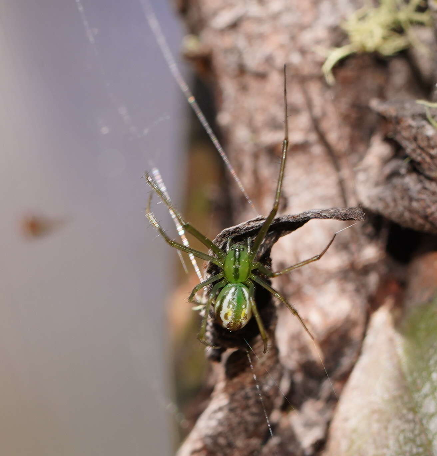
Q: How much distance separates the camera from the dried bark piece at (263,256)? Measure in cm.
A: 4.1 cm.
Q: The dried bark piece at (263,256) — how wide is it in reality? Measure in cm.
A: 0.4 cm.
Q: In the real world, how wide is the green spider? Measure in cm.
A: 1.0 cm.
